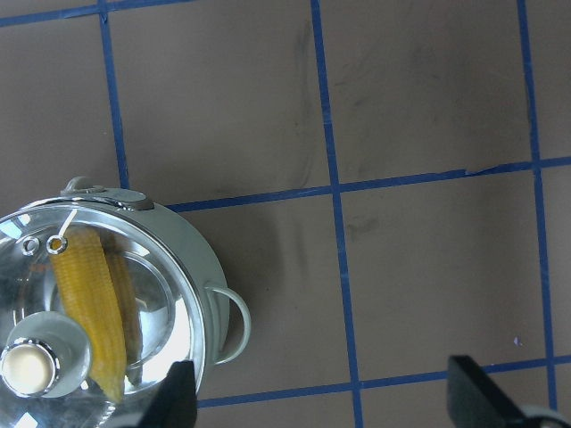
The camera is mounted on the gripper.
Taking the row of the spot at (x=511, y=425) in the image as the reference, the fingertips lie above it.
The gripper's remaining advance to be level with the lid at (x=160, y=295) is 280 mm.
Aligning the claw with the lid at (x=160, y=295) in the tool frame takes 150 mm to the left and 55 mm down.
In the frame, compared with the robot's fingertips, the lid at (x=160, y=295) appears higher.
